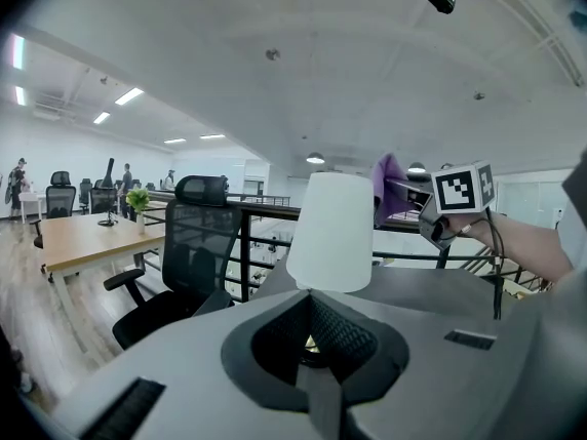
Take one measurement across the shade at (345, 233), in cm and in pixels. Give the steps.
Physical size ≈ 12.6 cm
Endpoints: (295, 228), (373, 236)
Apparent size = √((373 - 295)² + (236 - 228)²) = 78 px
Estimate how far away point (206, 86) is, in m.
1.628
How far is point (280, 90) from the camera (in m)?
2.851
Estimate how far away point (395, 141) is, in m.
4.336
